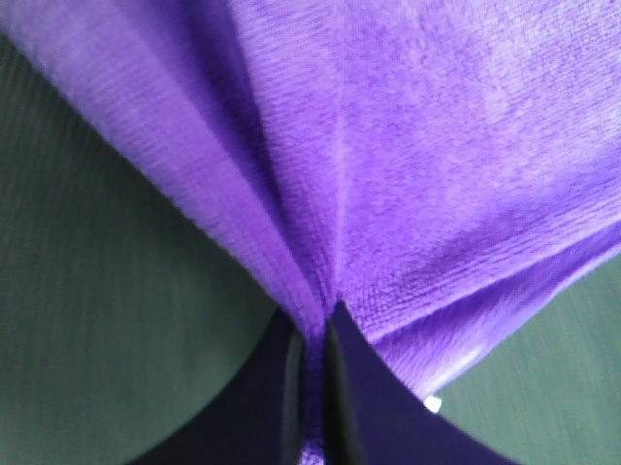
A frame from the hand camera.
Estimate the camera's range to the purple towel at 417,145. 5.6 inches.
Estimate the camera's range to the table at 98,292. 5.1 inches.
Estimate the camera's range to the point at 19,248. 4.7 inches.
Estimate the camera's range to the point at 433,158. 5.7 inches.
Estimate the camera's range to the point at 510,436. 7.9 inches.
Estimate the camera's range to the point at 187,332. 5.6 inches.
